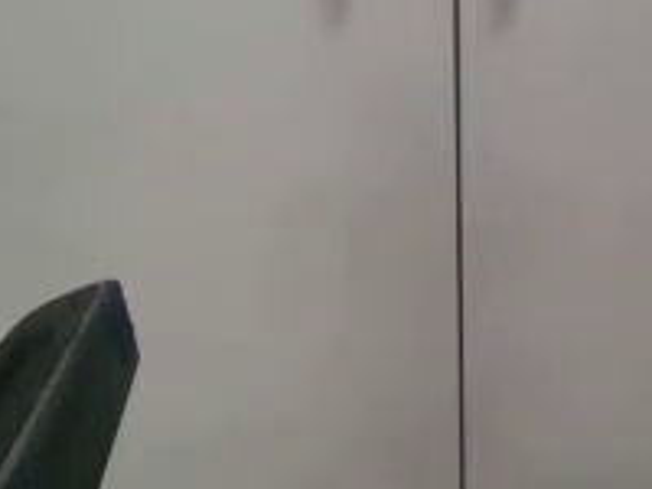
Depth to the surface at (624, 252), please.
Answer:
59.5 centimeters.
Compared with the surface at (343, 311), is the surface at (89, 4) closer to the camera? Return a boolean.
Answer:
True
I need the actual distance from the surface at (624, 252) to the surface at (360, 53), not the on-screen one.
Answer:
18.7 centimeters.
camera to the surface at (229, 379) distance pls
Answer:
69.2 centimeters.
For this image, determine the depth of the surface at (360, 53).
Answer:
55.3 centimeters.
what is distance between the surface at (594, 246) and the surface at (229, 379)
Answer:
25.2 centimeters.
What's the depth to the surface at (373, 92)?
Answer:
56.4 centimeters.
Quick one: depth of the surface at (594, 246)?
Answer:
59.5 centimeters.
